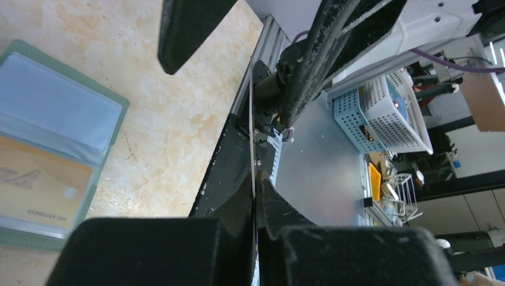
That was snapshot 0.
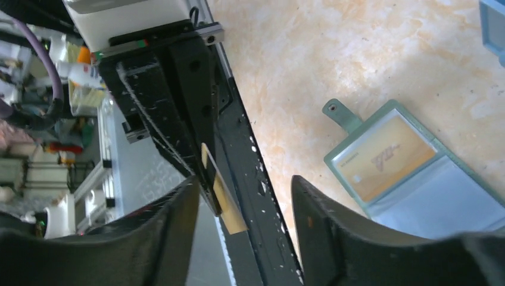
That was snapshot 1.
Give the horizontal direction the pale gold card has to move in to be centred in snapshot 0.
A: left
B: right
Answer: B: right
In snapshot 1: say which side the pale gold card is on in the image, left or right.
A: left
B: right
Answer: B: right
